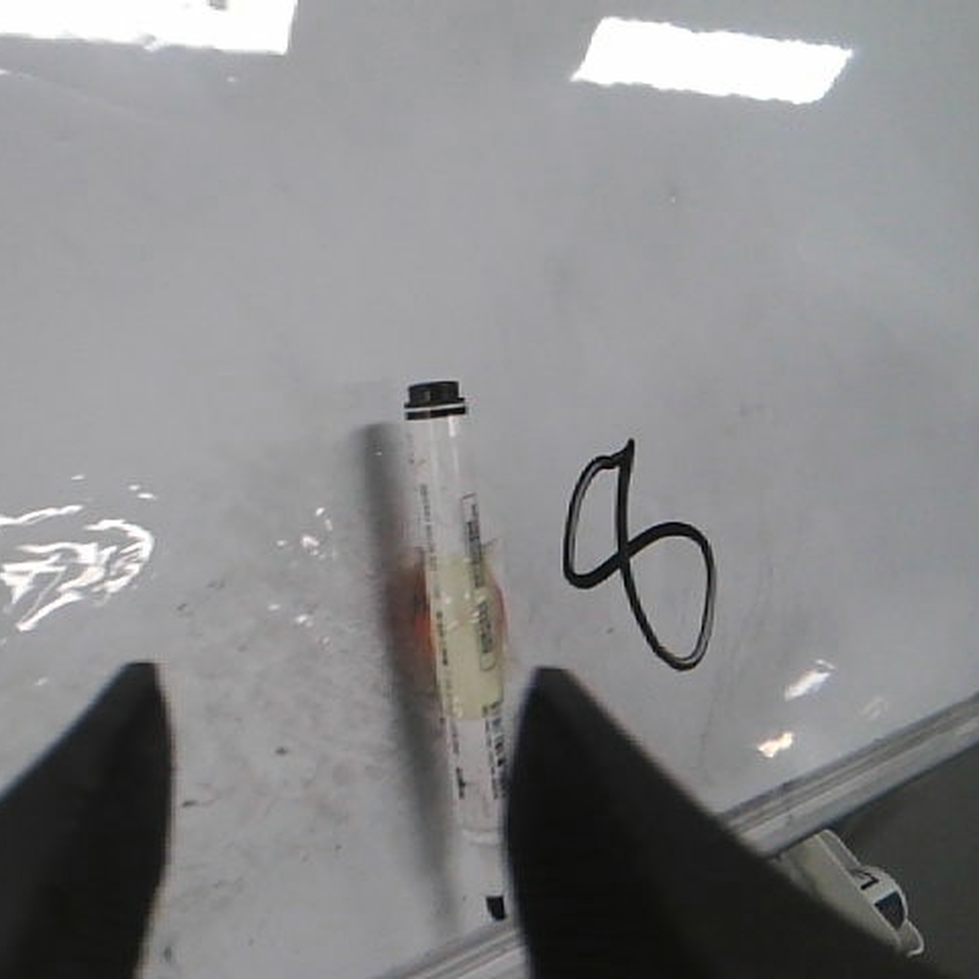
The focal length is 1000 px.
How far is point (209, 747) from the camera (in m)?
0.237
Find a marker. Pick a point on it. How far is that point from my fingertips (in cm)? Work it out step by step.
Where the fingertips would meet: pixel (346, 734), depth ≈ 11.6 cm
Marker: pixel (464, 610), depth ≈ 25.1 cm
Ahead = object depth - fingertip depth = 25.1 - 11.6 = 13.5 cm
Right of the fingertips ≈ 2.9 cm
Down from the fingertips ≈ 0.8 cm
Total distance = sqrt(ahead^2 + right^2 + down^2) = sqrt(13.5^2 + 2.9^2 + 0.8^2) = 13.8 cm
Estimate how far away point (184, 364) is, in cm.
23.8
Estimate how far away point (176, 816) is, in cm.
23.2
